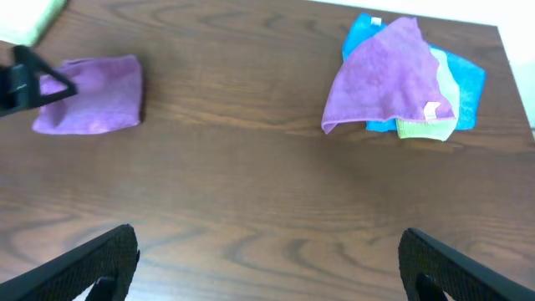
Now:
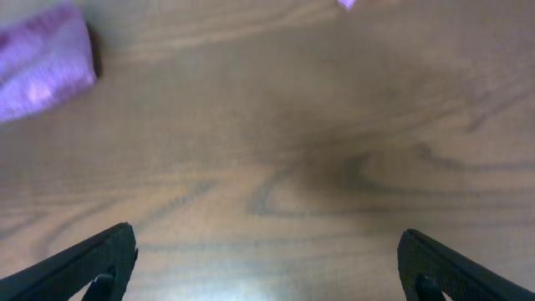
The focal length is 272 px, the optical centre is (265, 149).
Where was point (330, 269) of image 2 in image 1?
out of view
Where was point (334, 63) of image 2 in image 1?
[306, 171]
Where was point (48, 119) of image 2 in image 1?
[94, 142]
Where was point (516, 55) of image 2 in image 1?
[410, 203]
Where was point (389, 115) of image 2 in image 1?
[328, 218]
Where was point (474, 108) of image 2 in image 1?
[377, 229]
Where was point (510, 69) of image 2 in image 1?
[404, 211]
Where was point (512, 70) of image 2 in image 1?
[404, 212]
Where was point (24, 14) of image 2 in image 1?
[91, 45]
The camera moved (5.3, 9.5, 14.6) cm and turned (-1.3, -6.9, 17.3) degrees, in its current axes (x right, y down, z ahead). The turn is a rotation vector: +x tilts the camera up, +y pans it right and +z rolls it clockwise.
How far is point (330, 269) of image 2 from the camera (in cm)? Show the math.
In image 1: out of view, so can't triangulate
Depth by eye ≈ 24.0 cm
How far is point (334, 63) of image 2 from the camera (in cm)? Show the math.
In image 1: (306, 171)
Lens distortion: small
With the camera's turn undone = (306, 171) rotated by (1.3, 6.9, -17.3) degrees = (344, 147)
Parallax in y = 147 − 63 = 84 px
Pixels from centre = 147 − 149 = -2 px
Depth = (focal length × move down − pixels from centre × move ahead) / parallax = (272 × 9.5 − (-2) × 14.6) / 84 = (2584 − (-29.2)) / 84 = 2613.2 / 84 = 31.1 cm
